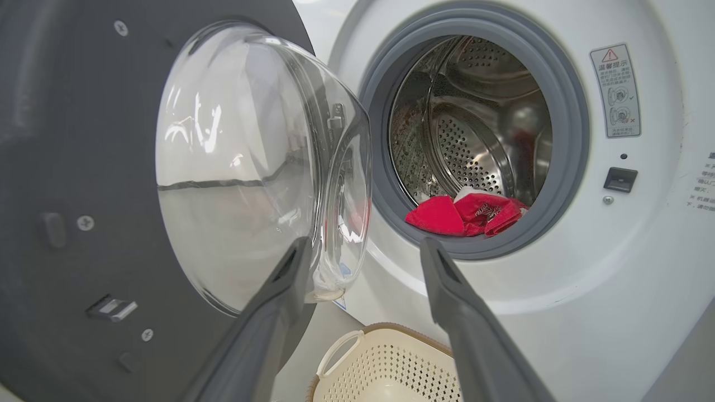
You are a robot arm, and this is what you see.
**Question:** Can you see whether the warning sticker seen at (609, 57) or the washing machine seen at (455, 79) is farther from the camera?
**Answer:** That's the washing machine.

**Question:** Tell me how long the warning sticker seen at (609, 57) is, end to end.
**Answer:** close to 0.080m

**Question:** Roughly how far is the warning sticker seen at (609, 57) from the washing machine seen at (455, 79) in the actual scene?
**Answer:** About 0.496m, straight-line.

